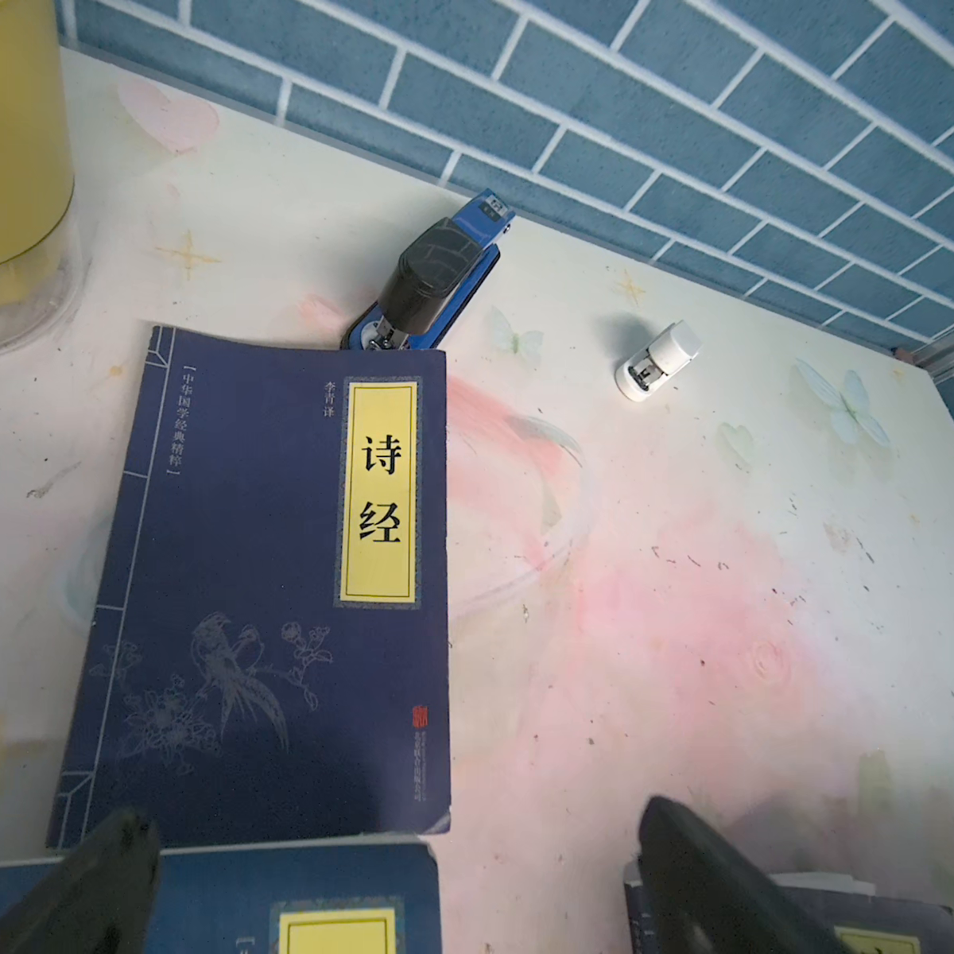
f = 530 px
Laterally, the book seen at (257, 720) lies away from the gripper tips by 5cm to the left.
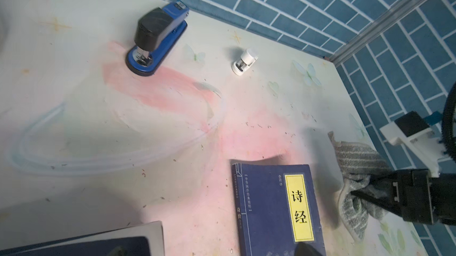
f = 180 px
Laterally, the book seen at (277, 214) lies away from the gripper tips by 9cm to the right.
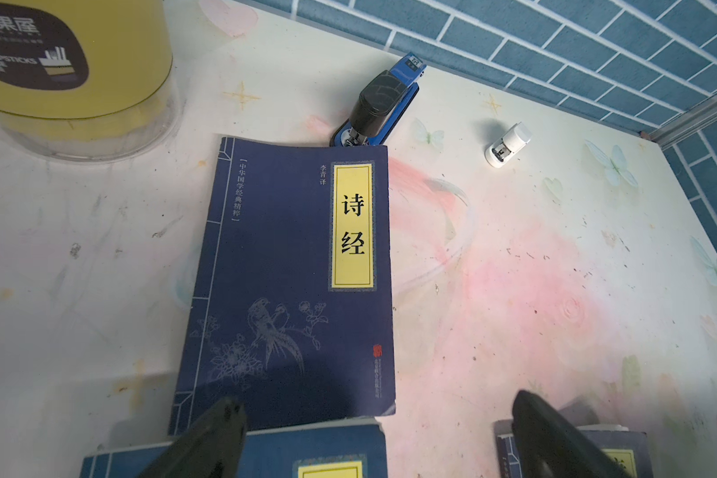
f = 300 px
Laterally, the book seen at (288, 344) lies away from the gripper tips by 6cm to the left.
